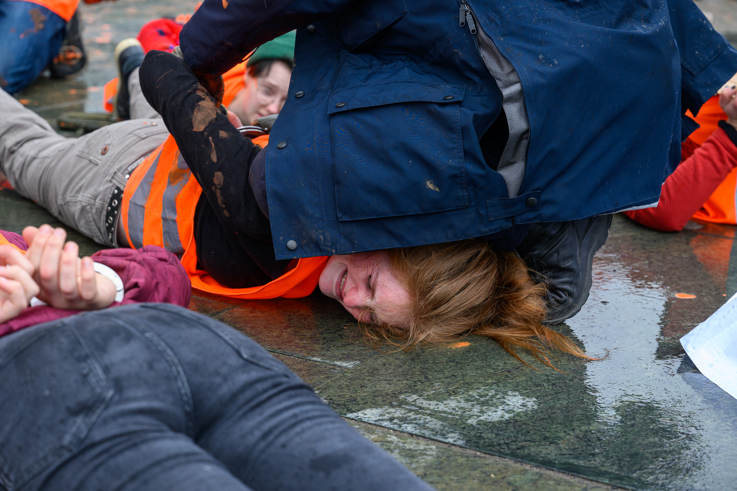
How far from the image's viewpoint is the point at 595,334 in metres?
2.22

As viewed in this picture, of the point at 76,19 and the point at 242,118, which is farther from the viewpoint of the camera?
the point at 76,19

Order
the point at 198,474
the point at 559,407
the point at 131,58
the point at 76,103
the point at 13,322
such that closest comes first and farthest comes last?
the point at 198,474 → the point at 13,322 → the point at 559,407 → the point at 131,58 → the point at 76,103

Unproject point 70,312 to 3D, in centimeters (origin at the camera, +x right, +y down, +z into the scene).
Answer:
(-59, 13, 138)

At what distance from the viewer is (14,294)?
125 cm

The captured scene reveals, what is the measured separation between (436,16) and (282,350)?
107 cm

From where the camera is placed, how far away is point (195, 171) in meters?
2.17

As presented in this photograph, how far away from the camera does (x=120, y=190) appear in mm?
2730

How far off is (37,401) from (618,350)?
1.64 m

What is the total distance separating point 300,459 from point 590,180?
3.91ft

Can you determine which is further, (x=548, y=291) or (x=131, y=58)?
(x=131, y=58)

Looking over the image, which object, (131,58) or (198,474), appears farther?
(131,58)

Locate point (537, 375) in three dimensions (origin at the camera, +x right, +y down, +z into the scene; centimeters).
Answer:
(48, 37, 195)

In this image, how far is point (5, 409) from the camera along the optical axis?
1.11 meters

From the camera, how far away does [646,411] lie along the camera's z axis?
1.77m

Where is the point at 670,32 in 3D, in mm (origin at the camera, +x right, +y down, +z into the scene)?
(869, -614, 1989)

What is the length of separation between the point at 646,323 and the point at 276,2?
157 centimetres

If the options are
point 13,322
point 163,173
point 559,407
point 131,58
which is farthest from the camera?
point 131,58

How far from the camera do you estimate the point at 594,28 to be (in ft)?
6.16

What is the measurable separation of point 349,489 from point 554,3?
57.6 inches

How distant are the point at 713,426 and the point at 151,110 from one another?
9.42 ft

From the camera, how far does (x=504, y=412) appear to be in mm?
1752

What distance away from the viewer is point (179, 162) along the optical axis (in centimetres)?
254
